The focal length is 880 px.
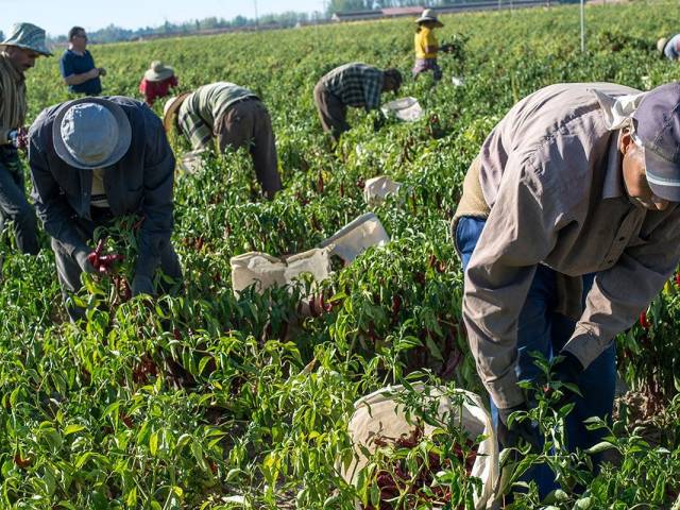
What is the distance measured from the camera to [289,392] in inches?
107

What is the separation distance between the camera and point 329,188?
599 cm

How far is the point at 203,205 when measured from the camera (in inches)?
220

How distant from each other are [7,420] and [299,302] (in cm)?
149

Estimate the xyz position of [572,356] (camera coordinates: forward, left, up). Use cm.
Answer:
(256, -67, -29)

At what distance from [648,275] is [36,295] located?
2.75 meters

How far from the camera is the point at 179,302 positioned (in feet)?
11.3

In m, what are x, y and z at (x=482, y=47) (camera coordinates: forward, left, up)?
(22.93, -3.72, 5.41)

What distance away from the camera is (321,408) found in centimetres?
268

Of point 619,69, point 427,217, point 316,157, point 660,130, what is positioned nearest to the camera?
point 660,130

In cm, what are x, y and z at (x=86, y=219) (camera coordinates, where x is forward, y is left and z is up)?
(398, 114, 16)

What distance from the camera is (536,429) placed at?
2.65m

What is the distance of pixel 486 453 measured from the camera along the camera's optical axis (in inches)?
95.3

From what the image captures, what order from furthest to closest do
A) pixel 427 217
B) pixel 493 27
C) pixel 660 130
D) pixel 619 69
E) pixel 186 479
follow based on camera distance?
pixel 493 27 → pixel 619 69 → pixel 427 217 → pixel 186 479 → pixel 660 130

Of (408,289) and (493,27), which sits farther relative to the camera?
(493,27)

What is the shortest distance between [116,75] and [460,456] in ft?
69.1

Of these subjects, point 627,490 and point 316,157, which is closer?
point 627,490

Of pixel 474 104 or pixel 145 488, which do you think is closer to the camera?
pixel 145 488

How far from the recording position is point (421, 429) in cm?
266

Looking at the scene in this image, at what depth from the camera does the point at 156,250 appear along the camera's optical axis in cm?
373

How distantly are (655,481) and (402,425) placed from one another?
0.79 m

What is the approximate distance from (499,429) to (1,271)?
3416mm

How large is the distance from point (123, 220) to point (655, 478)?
240 cm
